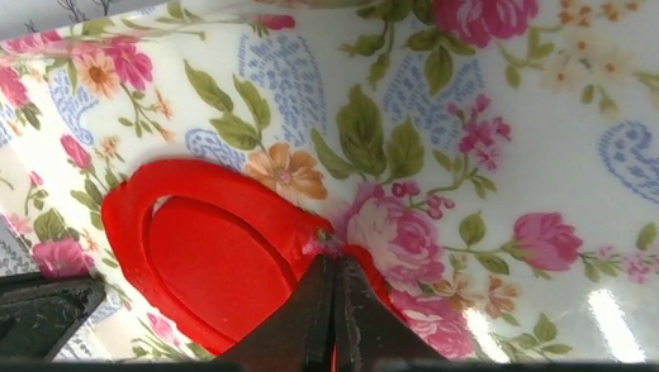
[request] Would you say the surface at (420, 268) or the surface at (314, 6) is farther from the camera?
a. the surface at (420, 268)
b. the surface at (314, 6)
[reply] a.
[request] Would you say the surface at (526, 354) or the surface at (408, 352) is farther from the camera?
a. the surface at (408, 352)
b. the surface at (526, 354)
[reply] b.
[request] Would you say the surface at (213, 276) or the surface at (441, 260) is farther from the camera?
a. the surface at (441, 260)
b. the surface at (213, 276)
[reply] b.
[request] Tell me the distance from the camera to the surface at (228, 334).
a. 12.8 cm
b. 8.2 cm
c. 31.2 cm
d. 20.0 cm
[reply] d.
